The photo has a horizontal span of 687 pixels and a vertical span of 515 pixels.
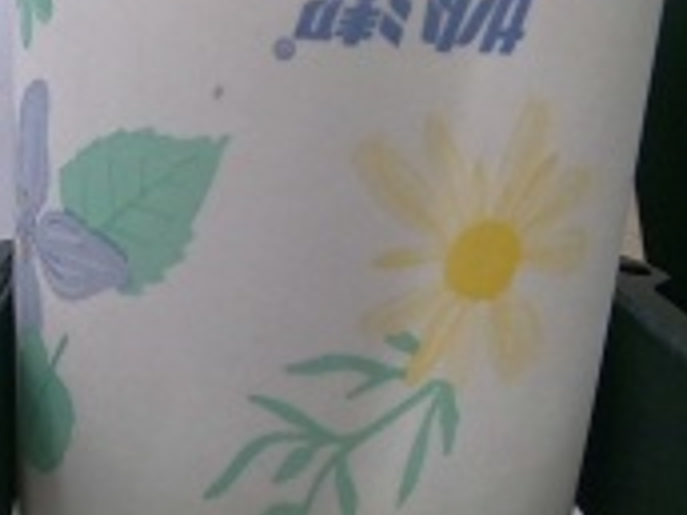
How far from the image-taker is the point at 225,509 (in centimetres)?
6.1

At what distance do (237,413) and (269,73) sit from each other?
0.023m

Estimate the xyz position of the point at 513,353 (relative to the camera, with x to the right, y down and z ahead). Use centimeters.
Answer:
(1.2, 0.7, 6.4)

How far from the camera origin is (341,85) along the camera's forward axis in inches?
2.12

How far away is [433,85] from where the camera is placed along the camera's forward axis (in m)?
0.055

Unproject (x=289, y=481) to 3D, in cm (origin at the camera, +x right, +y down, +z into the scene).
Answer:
(-0.4, 1.6, 6.0)

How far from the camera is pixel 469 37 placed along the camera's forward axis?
0.055 meters

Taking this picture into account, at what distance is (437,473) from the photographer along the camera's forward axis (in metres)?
0.064

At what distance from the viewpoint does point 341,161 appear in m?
0.055

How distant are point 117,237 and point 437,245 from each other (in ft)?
0.070

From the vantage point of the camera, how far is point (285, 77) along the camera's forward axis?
0.053 m

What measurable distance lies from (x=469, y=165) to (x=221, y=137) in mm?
16

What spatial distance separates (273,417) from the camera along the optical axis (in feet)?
0.193

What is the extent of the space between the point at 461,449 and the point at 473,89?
0.084 ft

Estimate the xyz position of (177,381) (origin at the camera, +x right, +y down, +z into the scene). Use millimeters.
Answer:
(-12, 9, 59)

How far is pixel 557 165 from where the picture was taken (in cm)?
6.1

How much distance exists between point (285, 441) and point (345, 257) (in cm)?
1.4
